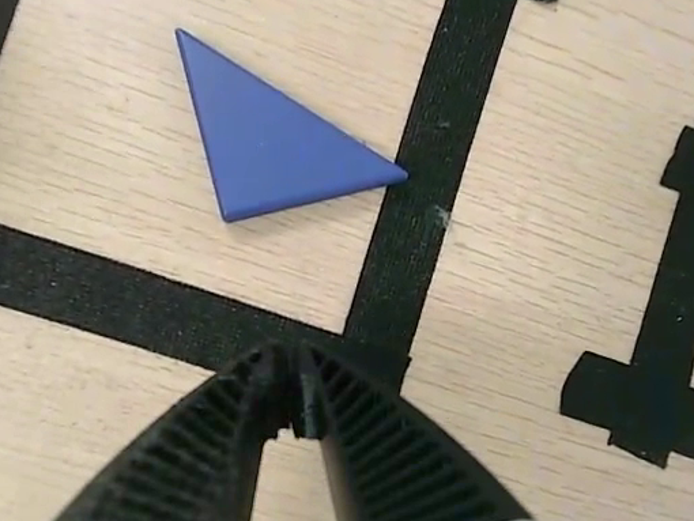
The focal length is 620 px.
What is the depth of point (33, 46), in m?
0.152
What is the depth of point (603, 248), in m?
0.170
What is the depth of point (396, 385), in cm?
16.2
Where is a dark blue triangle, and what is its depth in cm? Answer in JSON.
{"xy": [270, 139], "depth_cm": 15.0}
